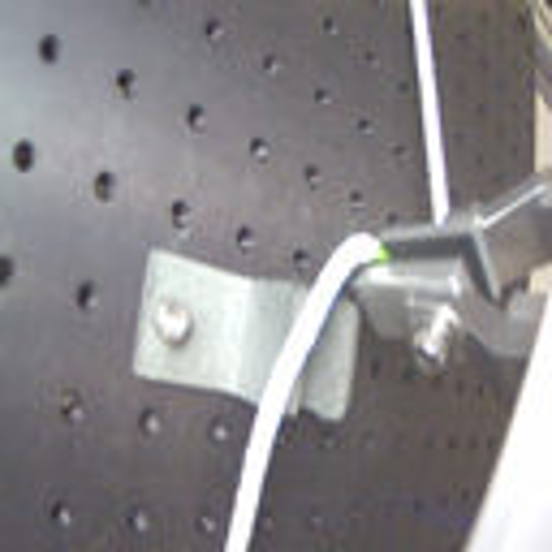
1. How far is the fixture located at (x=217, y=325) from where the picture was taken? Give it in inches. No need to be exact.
5 in
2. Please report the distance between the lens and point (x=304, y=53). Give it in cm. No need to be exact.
16 cm
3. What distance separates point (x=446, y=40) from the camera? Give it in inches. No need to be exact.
9 in
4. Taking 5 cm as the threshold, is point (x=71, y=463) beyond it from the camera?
yes
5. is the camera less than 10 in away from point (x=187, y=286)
yes
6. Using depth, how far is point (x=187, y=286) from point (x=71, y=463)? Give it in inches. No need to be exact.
2 in
